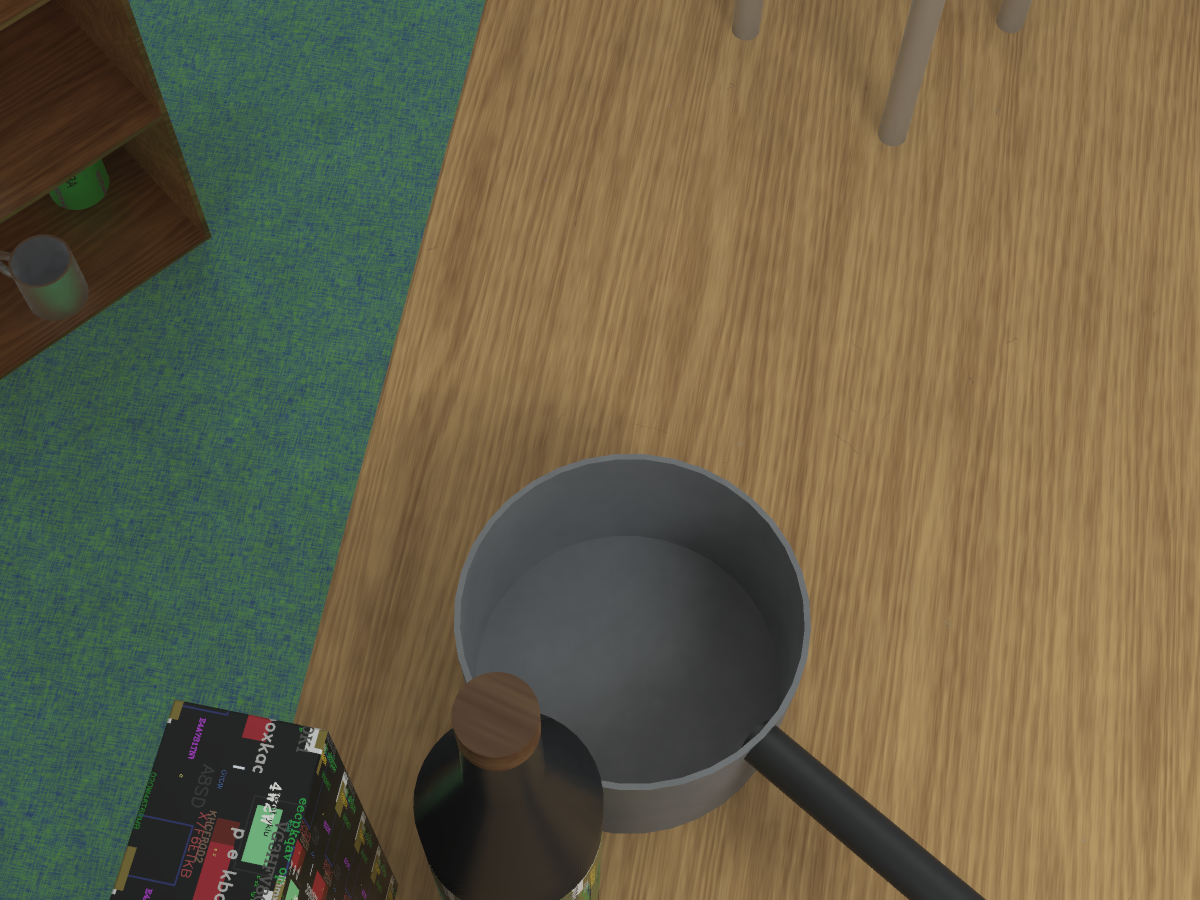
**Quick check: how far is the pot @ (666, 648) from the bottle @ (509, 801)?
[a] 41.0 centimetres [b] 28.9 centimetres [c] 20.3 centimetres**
b

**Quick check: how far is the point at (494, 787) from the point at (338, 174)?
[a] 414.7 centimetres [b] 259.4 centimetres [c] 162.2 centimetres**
c

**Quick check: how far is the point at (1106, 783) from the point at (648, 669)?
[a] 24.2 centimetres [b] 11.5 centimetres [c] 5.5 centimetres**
a

